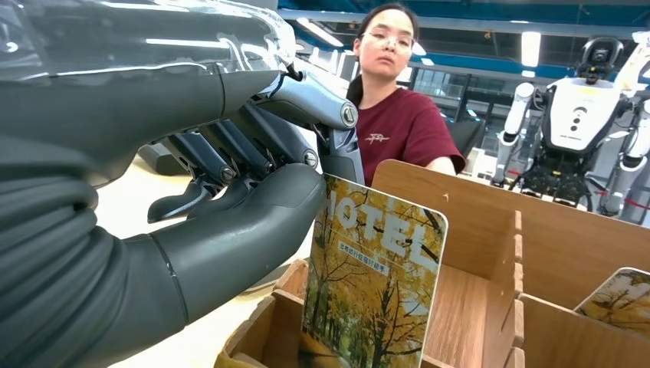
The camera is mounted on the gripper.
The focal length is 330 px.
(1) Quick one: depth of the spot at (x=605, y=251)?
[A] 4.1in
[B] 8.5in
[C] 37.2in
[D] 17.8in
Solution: [B]
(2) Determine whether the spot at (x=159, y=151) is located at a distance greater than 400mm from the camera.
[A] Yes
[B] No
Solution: [A]
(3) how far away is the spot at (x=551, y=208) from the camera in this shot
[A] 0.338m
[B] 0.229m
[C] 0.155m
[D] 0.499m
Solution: [B]
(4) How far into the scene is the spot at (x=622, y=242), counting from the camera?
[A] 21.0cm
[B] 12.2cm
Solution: [A]
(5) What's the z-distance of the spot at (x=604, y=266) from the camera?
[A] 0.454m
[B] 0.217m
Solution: [B]
